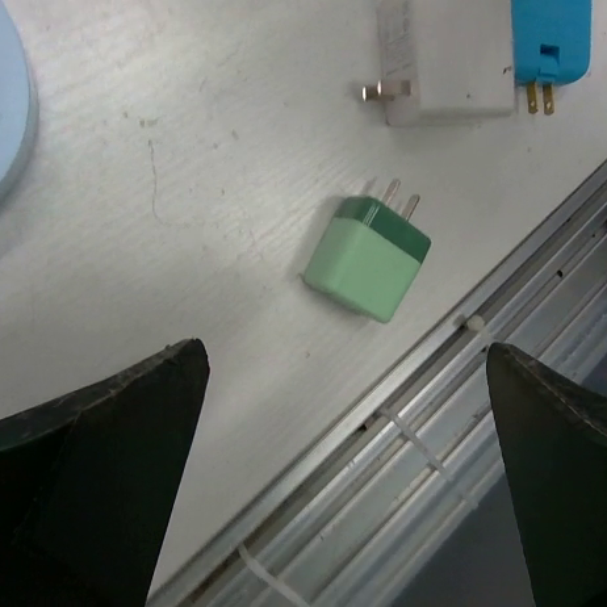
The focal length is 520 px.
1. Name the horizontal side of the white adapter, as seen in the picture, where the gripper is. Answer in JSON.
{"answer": "left"}
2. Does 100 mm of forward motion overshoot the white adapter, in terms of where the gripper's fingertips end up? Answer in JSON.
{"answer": false}
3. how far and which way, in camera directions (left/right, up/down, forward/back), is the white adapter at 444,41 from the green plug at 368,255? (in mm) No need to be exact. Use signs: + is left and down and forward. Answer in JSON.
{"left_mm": -33, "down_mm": -93, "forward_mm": 1}
